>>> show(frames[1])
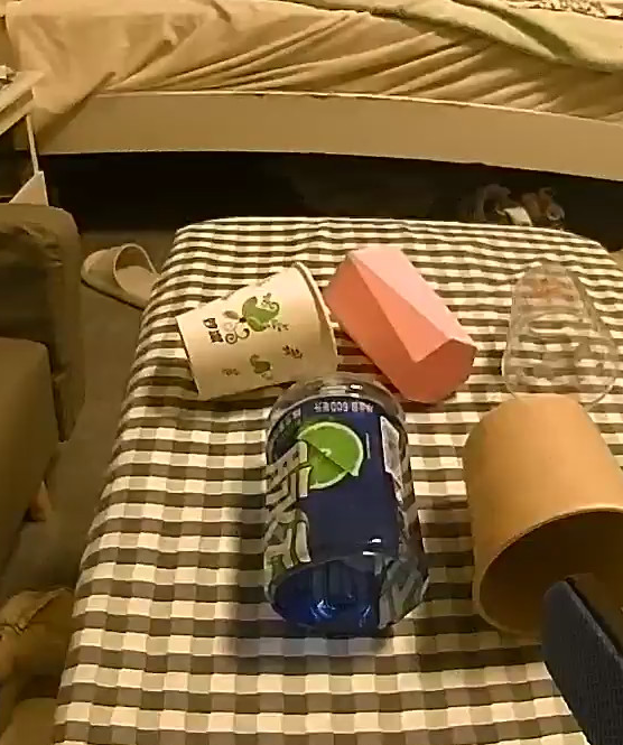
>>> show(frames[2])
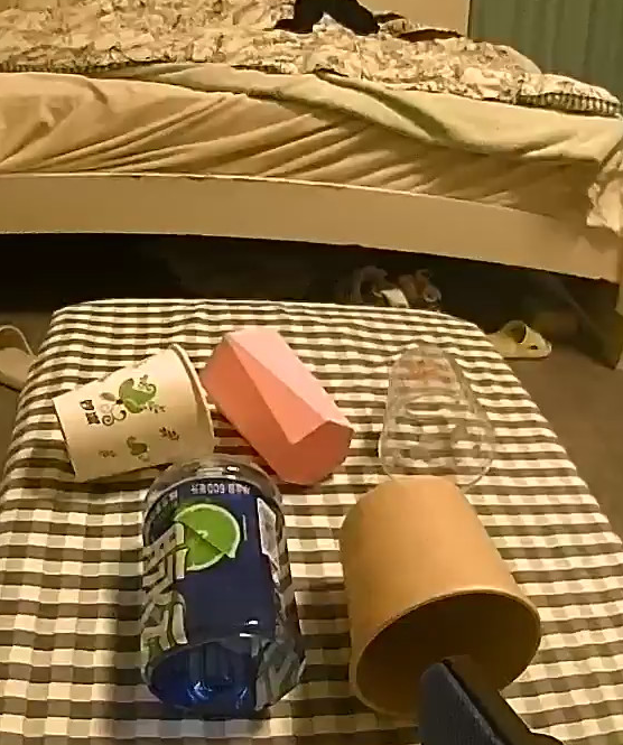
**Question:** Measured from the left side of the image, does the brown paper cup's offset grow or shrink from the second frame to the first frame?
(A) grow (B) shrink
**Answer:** A

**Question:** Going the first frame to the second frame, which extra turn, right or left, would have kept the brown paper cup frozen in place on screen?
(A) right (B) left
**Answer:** B

